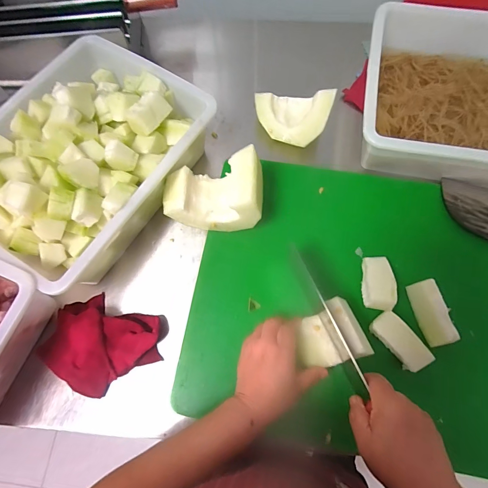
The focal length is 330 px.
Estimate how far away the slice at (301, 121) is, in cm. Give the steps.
Opposite edges: (254, 102), (334, 102)
True size ≈ 14.3 cm
Size in pixels = 334 - 254 = 80 px
Distance from the camera = focal length × true size / size in pixels = 330 × 14.3 / 80 = 59.0 cm
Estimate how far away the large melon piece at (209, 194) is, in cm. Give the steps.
Opposite edges: (164, 189), (263, 189)
True size ≈ 14.6 cm
Size in pixels = 263 - 164 = 99 px
Distance from the camera = focal length × true size / size in pixels = 330 × 14.6 / 99 = 48.7 cm
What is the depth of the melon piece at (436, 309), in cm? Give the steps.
Opposite edges: (419, 281), (445, 345)
True size ≈ 9.6 cm
Size in pixels = √((445 - 419)² + (345 - 281)²) = 69 px
Distance from the camera = focal length × true size / size in pixels = 330 × 9.6 / 69 = 45.9 cm
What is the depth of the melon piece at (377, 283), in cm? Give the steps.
Opposite edges: (379, 256), (379, 310)
True size ≈ 7.6 cm
Size in pixels = 310 - 256 = 54 px
Distance from the camera = focal length × true size / size in pixels = 330 × 7.6 / 54 = 46.4 cm
